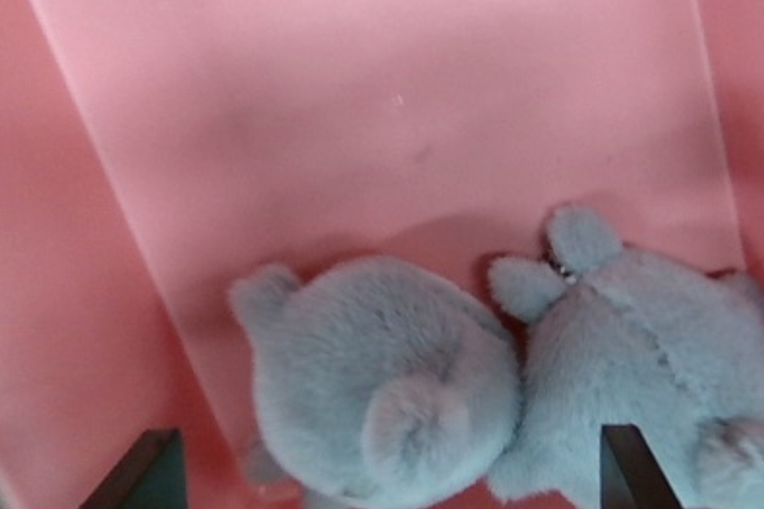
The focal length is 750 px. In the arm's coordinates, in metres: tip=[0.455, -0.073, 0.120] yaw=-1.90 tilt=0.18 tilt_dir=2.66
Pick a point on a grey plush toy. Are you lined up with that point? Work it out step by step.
Grey plush toy: pixel (383, 366)
Where the gripper would land: (413, 269)
Error right in the picture ~ -0.008 m
Error up in the picture ~ -0.020 m
Picture right, in the arm's axes = (cos(yaw), sin(yaw)) = (cos(-1.90), sin(-1.90)) = (-0.323, -0.946)
Picture up, in the arm's axes = (-sin(yaw), cos(yaw)) = (0.946, -0.323)
Move = error right * picture right + error up * picture up = -0.008 * (-0.323, -0.946) + (-0.020) * (0.946, -0.323) = (-0.016, 0.014) m
Target = tip + move = (0.455, -0.073) + (-0.016, 0.014) = (0.439, -0.059) m
Distance to move = sqrt((-0.016)**2 + 0.014**2) = 0.021 m
Lined up (within 0.02 m)? 0.021 >= 0.02, so no
